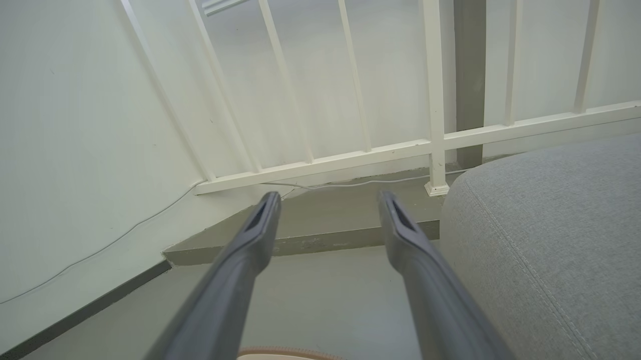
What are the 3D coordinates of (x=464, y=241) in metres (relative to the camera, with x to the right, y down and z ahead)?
(0.210, 0.090, 0.353)

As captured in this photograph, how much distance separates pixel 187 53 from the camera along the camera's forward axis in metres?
0.794

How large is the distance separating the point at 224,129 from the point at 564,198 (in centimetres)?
93.7

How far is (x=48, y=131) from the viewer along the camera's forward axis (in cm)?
64.1

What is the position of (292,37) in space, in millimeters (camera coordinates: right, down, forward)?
(-83, -419, 713)

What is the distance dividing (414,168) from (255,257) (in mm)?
957

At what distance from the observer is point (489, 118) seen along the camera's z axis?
2.731 ft

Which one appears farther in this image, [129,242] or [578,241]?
[129,242]

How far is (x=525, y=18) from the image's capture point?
58.0cm

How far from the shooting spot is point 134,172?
786 millimetres

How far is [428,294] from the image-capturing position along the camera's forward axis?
0.066m

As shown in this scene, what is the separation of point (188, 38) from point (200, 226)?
0.671 meters

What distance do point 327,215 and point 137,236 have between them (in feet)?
2.174

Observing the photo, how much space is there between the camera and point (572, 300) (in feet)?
0.648

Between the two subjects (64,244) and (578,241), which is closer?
(578,241)

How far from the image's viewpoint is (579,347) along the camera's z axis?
6.86 inches

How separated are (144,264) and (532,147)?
1.445 metres

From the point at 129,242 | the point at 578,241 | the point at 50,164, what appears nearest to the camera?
the point at 578,241

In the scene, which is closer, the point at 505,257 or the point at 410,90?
the point at 505,257

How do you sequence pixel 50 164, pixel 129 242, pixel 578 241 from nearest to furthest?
pixel 578 241
pixel 50 164
pixel 129 242

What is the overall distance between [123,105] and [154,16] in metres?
0.287

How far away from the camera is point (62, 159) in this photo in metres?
0.673

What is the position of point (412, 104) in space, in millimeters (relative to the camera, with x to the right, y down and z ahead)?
(287, -236, 762)
